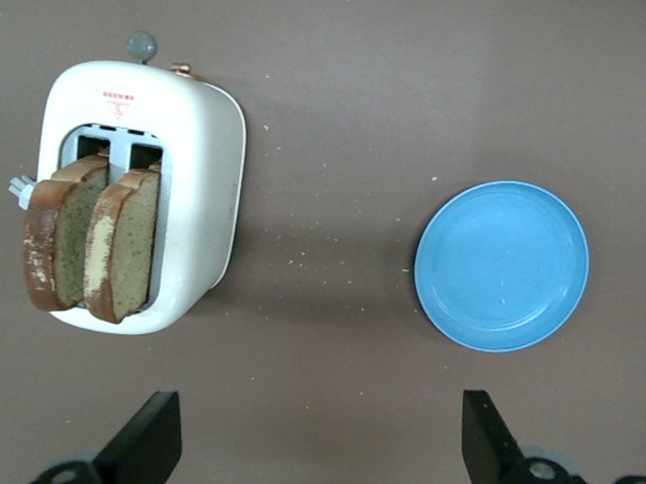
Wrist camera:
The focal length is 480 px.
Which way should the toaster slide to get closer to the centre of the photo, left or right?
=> right
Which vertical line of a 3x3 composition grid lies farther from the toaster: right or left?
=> right
